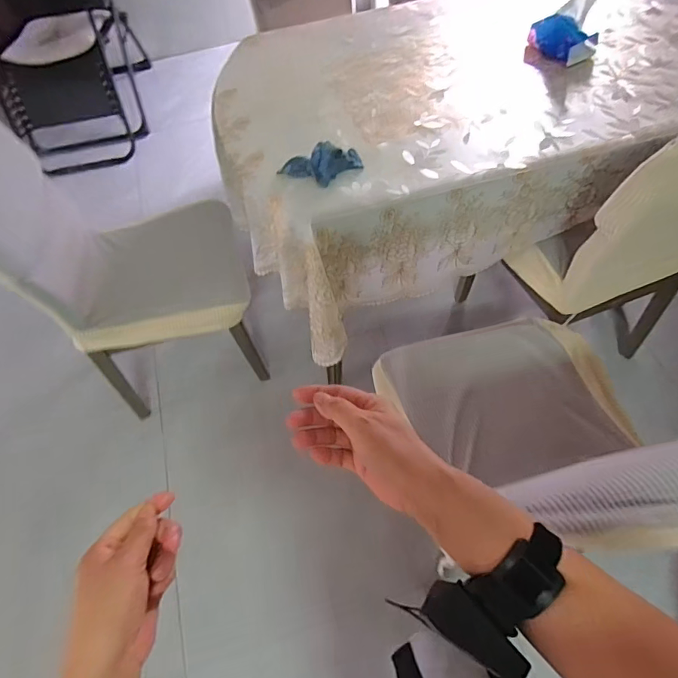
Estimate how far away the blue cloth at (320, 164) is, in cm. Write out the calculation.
Edge pixels: (277, 173), (363, 165)
True size ≈ 17.2 cm
Size in pixels = √((363 - 277)² + (173 - 165)²) = 86 px
Focal length ≈ 460 px
Distance from the camera = focal length · true size / size in pixels = 460 · 17.2 / 86 = 92.0 cm
